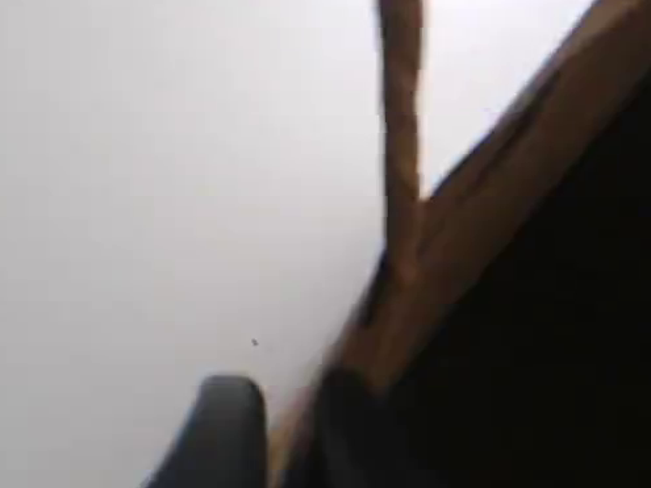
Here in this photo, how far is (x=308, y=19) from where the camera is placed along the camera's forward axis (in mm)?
431

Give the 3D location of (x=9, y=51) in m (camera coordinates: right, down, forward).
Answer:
(-0.107, -0.065, 0.394)

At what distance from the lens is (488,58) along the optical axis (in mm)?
449

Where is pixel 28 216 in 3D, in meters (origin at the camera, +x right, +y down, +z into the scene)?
(-0.096, -0.009, 0.380)

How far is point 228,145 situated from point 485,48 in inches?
4.37

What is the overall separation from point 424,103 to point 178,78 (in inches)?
3.61

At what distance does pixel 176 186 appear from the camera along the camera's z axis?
39.8cm

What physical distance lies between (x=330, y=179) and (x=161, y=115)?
2.50 inches

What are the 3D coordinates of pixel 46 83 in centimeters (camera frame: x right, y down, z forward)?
(-9.4, -5.4, 39.4)

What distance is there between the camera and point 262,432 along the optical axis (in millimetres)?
105

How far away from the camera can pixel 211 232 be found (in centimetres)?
39.7

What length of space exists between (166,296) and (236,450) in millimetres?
291

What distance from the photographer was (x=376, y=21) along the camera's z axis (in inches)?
17.33

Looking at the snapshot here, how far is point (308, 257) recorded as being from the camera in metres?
0.41

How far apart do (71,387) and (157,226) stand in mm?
60

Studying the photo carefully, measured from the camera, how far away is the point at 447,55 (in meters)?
0.44

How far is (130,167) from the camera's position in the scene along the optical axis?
39.5 centimetres
